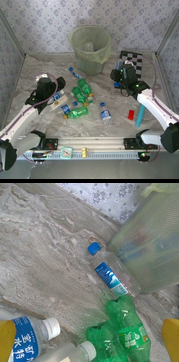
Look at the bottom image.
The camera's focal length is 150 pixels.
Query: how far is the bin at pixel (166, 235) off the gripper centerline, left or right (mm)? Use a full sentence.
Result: Centering the tool tip on the bin at pixel (166, 235) calls for a sideways translation of 145 mm right.
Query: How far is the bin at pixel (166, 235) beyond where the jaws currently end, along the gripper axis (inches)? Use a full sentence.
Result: The approach depth from the fingertips to the bin at pixel (166, 235) is about 8.1 in.
